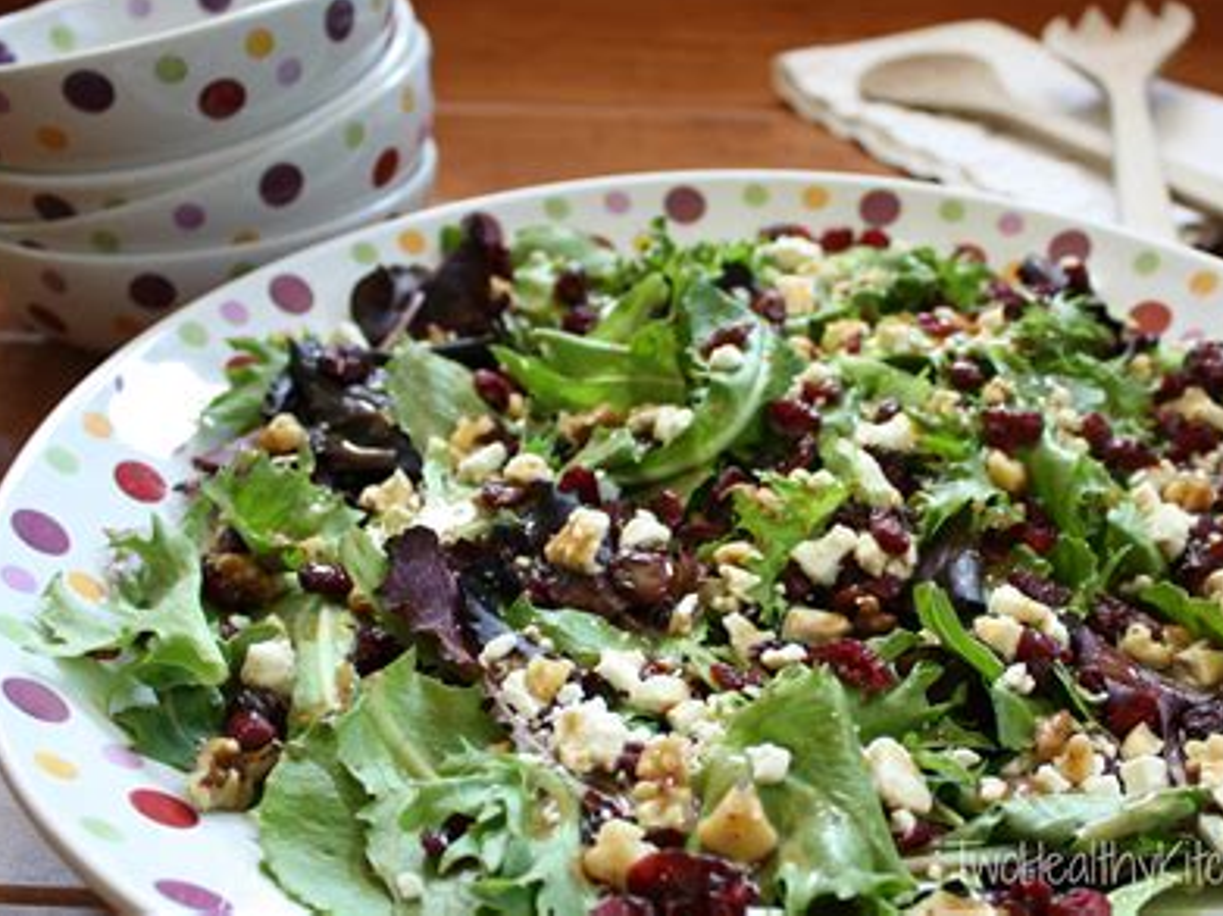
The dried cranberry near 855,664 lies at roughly 48.3 cm from the camera.
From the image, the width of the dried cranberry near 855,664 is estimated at 0.8 cm.
